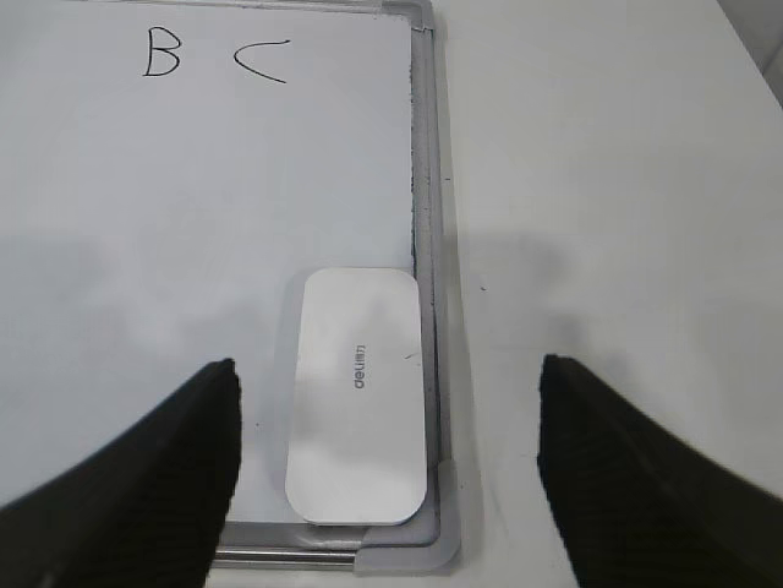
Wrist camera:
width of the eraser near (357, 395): 6 cm
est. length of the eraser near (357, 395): 13 cm
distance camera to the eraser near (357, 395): 28 cm
